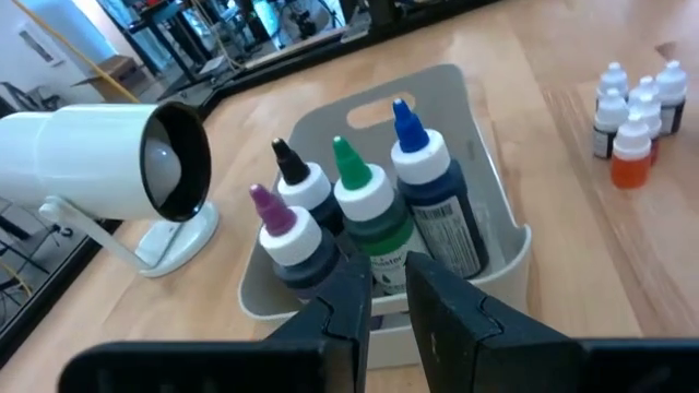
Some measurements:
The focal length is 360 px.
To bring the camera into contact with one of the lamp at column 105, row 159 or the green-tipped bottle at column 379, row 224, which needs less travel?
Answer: the green-tipped bottle
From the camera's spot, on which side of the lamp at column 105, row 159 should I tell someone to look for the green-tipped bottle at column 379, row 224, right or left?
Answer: right
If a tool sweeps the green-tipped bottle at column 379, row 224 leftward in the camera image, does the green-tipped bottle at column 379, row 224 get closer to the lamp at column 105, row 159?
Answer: yes
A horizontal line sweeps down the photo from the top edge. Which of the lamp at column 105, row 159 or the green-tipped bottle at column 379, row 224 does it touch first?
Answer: the lamp
